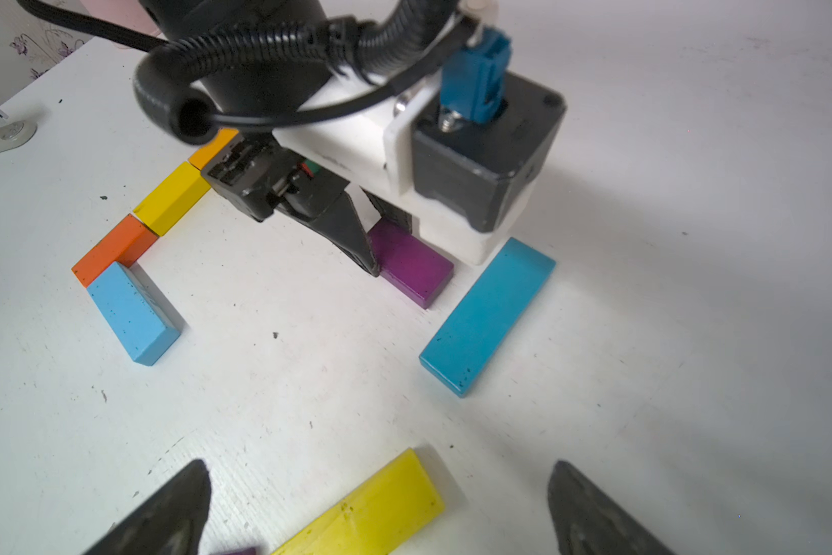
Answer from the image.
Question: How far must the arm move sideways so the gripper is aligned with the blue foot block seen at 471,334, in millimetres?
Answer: 54mm right

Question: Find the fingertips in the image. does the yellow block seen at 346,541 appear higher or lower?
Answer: lower

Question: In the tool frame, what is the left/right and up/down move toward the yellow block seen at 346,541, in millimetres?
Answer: 12mm left / 83mm down

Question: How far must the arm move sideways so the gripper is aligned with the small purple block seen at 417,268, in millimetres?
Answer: 28mm right

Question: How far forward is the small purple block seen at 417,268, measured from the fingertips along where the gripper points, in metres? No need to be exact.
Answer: around 0.13m

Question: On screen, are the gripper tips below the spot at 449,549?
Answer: no

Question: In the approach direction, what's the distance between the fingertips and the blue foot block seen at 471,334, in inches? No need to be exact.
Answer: around 4in

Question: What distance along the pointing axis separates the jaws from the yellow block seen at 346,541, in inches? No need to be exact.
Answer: around 1in

